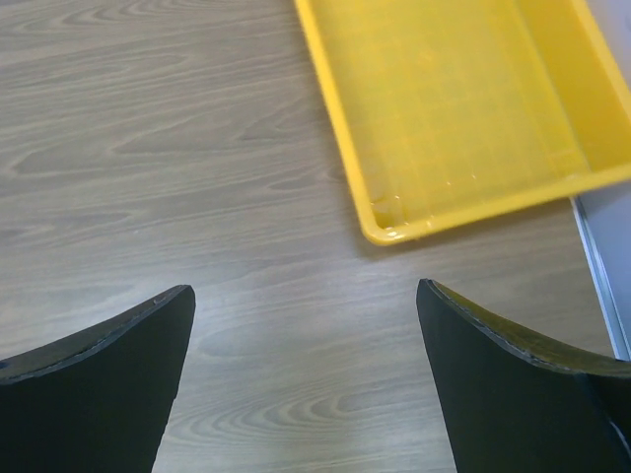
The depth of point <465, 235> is 0.37 m.
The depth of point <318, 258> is 0.37 m.
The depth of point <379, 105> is 0.40 m.
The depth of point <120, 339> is 0.09 m.
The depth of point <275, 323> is 0.36 m.
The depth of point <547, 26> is 0.38 m.
